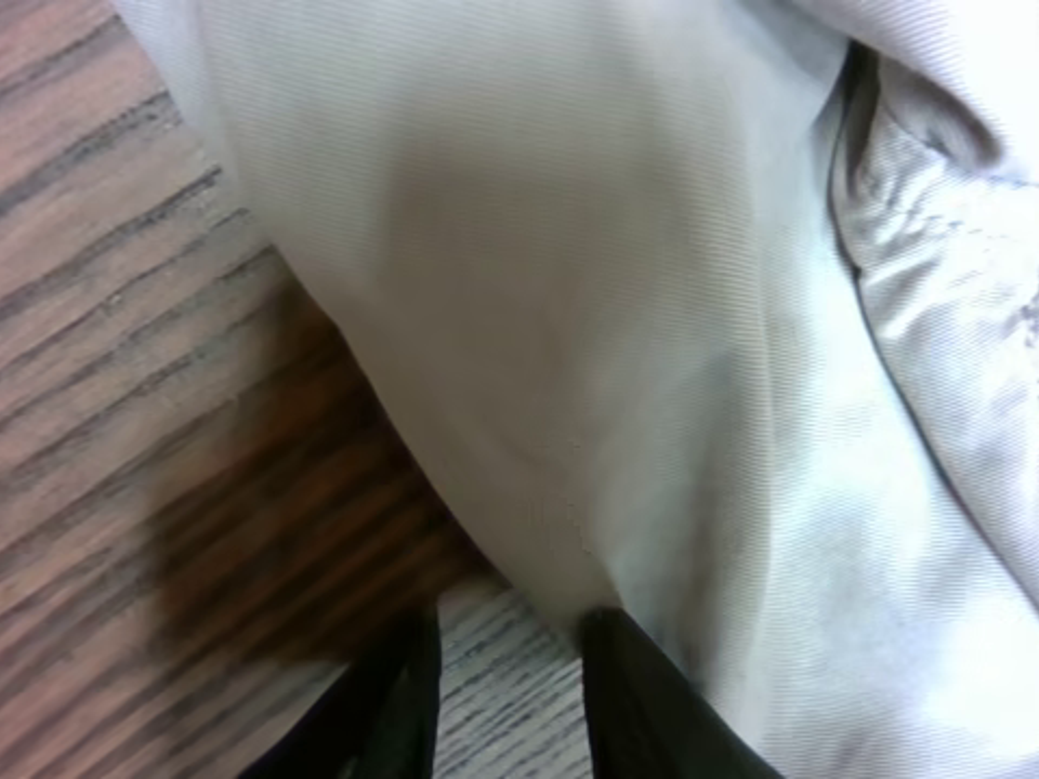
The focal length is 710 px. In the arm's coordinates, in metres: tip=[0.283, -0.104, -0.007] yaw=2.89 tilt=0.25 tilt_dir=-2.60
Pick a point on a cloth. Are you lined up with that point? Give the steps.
Cloth: at (771, 325)
Where the gripper would land: (502, 627)
Gap right in the image ~ 0.032 m
Gap up in the image ~ 0.043 m
Image right, in the arm's axes = (cos(yaw), sin(yaw)) = (cos(2.89), sin(2.89)) = (-0.969, 0.249)
Image up, in the arm's axes = (-sin(yaw), cos(yaw)) = (-0.249, -0.969)
Move = gap right * image right + gap up * image up = 0.032 * (-0.969, 0.249) + 0.043 * (-0.249, -0.969) = (-0.042, -0.034) m
Target = tip + move = (0.283, -0.104) + (-0.042, -0.034) = (0.241, -0.138) m
Distance to move = sqrt((-0.042)**2 + (-0.034)**2) = 0.054 m
Lined up (within 0.02 m)? 0.054 >= 0.02, so no
